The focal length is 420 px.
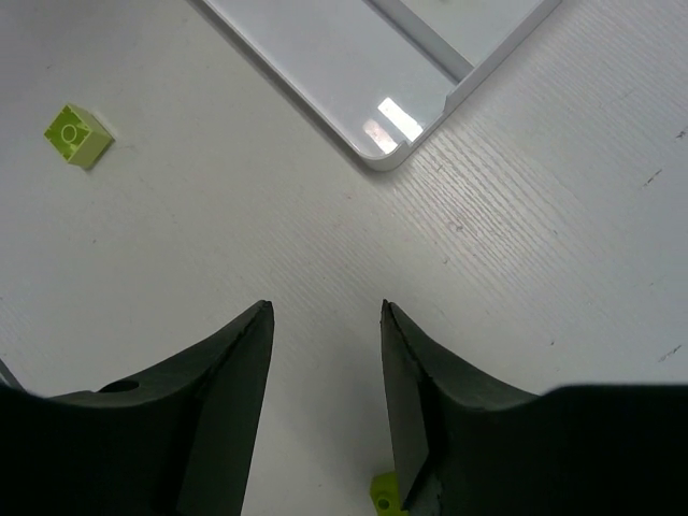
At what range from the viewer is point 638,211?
248 millimetres

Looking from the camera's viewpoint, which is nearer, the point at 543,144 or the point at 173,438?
the point at 173,438

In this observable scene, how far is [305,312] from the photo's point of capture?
0.291 m

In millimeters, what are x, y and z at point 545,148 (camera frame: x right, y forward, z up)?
(124, 258, 71)

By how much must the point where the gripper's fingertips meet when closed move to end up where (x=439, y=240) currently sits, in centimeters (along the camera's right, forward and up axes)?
(6.7, 12.3, 3.2)

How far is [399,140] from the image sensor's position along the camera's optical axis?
0.898 feet

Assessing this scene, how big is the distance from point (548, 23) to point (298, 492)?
1.147 feet

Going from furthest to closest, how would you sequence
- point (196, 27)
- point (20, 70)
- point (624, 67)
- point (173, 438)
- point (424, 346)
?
point (20, 70)
point (196, 27)
point (624, 67)
point (424, 346)
point (173, 438)

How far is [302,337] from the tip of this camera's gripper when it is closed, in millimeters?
148

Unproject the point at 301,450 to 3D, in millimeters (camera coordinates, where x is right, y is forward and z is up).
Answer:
(-30, 293, -130)

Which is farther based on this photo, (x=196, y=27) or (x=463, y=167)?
(x=196, y=27)

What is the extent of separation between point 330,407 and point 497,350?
0.117 metres

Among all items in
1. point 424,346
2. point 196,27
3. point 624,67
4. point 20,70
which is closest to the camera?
point 424,346

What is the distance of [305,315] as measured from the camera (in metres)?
0.291

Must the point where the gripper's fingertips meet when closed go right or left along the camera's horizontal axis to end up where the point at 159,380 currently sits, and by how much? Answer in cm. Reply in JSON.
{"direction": "left", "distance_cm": 2.9}

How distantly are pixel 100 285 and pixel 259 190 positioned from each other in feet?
0.490

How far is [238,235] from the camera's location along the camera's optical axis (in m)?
0.301

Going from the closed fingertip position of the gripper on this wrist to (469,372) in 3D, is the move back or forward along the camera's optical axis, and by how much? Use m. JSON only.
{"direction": "back", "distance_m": 0.063}

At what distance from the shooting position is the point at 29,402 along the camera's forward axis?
3.9 centimetres

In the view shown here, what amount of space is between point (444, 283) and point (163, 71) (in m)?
0.256

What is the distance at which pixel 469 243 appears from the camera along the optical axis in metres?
0.268

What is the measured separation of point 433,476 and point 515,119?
247 millimetres

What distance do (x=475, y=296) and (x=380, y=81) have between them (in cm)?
15.3

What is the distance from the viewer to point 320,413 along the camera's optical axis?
0.290 m

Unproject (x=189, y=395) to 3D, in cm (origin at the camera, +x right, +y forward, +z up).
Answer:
(-2.6, 7.1, -2.2)

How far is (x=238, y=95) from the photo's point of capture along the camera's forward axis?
0.299 metres
